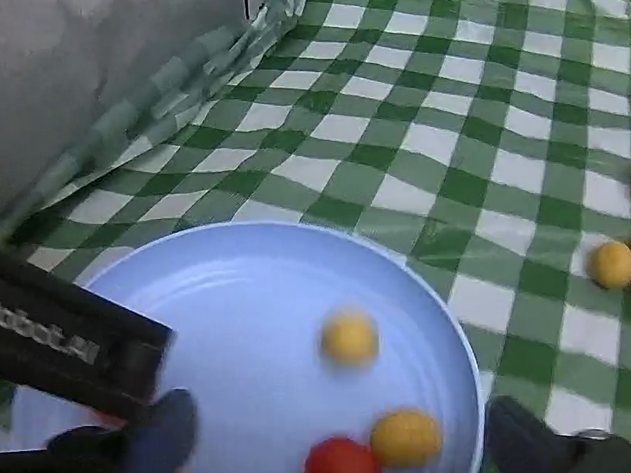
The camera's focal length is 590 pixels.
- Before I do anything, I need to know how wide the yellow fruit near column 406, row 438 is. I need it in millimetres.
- Approximately 28 millimeters.
